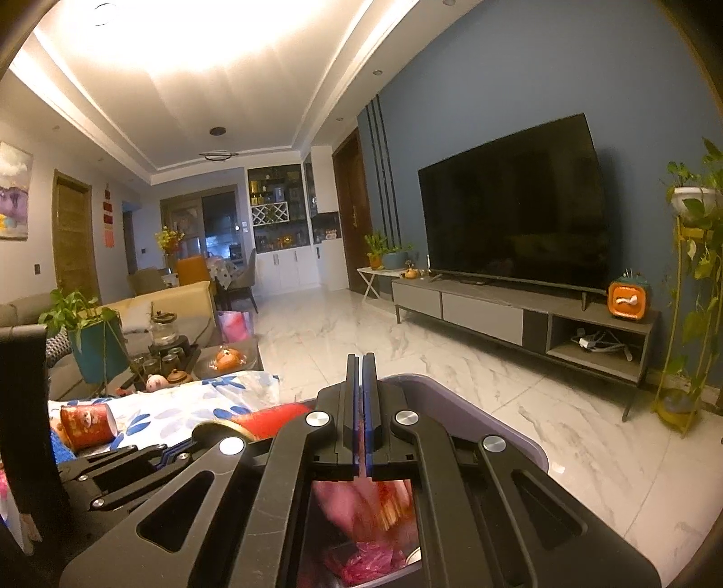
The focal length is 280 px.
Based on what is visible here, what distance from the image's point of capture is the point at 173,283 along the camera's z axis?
2816 mm

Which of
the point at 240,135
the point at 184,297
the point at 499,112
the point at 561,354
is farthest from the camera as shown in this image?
the point at 240,135

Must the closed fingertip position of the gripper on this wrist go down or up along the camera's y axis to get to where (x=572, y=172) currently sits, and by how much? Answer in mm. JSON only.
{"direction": "up", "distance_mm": 612}

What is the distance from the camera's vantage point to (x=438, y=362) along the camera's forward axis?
1.584m

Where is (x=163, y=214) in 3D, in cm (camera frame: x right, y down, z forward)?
(-361.4, -152.7, 405.2)

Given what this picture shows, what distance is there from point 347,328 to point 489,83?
7.480 ft

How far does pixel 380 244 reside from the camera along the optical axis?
290.6 cm

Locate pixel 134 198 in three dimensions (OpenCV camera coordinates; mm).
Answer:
(-3925, -1721, 3458)

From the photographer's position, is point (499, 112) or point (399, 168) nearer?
point (499, 112)

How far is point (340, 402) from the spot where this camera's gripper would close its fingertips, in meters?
0.037

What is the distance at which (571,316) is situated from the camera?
90.8cm

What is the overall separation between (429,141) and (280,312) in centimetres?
261.2

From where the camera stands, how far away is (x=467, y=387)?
1.256 m

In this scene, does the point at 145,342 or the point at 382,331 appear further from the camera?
the point at 382,331

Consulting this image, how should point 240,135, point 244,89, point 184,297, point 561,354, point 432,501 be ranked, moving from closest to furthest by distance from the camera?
1. point 432,501
2. point 561,354
3. point 184,297
4. point 244,89
5. point 240,135

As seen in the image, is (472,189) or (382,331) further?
(382,331)

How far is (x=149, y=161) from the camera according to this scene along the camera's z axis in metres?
3.123

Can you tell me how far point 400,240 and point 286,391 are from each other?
1.967 meters

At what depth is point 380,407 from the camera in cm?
9.0

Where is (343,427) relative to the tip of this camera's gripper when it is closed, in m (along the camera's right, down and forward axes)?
(-0.006, 0.004, -0.049)

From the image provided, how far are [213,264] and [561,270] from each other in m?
3.409

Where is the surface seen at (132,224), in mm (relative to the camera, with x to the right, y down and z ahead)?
(-4106, -1317, 3671)

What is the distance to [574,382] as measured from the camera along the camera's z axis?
100.6 cm

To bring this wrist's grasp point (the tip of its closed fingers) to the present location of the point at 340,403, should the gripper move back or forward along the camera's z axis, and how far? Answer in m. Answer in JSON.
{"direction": "back", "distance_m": 0.036}

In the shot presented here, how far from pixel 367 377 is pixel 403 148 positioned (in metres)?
2.776

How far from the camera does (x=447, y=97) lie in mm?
1664
